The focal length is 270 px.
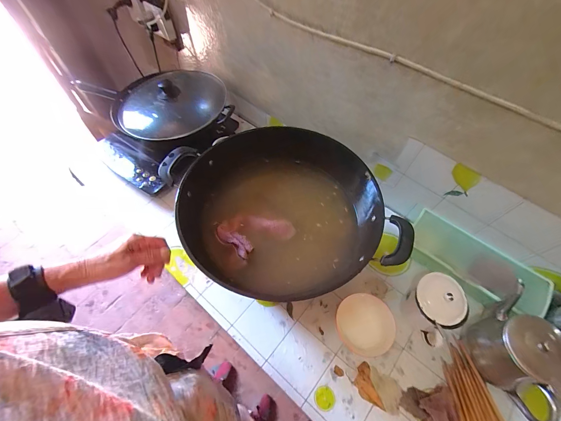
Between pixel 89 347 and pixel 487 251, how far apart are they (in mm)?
693

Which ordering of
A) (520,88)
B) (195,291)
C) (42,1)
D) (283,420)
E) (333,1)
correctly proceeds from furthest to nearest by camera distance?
1. (42,1)
2. (283,420)
3. (195,291)
4. (333,1)
5. (520,88)

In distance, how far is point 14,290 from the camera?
0.339 metres

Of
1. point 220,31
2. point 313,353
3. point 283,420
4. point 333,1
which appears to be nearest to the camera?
point 333,1

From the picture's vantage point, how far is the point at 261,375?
3.617 feet

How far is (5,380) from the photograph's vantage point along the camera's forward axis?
0.170 m

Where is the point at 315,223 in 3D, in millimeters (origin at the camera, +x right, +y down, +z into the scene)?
(72, 27, 545)

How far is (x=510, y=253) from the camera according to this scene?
0.571 metres

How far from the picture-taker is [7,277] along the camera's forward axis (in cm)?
34.4

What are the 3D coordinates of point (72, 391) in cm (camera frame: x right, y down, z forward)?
(-14.7, 12.8, 18.8)

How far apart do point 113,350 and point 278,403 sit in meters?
1.060

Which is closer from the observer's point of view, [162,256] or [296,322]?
[162,256]

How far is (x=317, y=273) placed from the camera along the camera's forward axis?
49.3 centimetres

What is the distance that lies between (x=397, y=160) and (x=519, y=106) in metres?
0.228

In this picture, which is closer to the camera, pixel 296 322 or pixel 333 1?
pixel 333 1

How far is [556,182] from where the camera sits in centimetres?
43.6

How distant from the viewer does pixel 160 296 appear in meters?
1.282

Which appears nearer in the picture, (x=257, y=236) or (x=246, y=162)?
(x=257, y=236)

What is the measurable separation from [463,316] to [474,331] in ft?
0.235

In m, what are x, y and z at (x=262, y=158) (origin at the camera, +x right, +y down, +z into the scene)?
(-0.042, -0.117, 0.604)

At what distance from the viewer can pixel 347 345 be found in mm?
553

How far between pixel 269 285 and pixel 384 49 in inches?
18.79

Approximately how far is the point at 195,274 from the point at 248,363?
70.5 centimetres
